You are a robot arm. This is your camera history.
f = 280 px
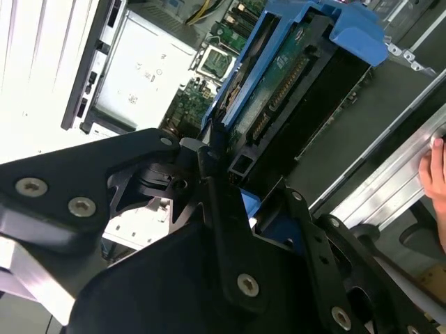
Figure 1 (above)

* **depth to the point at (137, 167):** 9.5 centimetres
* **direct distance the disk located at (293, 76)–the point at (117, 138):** 6.7 centimetres
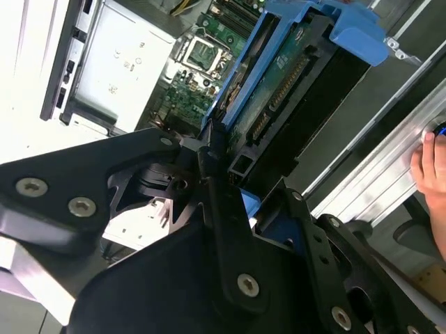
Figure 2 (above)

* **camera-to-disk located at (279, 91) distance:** 10.5 centimetres
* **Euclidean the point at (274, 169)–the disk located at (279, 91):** 3.3 centimetres
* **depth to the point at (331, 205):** 59.8 centimetres
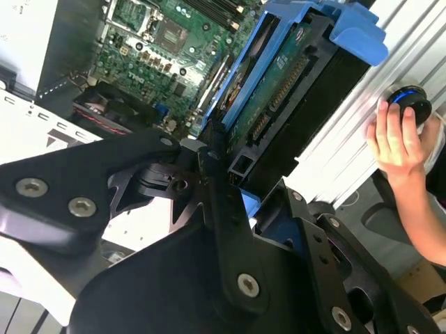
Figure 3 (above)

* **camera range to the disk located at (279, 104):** 10.5 centimetres
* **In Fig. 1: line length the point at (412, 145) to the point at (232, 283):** 58.6 centimetres
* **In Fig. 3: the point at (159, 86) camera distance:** 44.8 centimetres
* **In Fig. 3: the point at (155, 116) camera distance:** 39.8 centimetres
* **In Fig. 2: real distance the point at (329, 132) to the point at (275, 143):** 32.5 centimetres
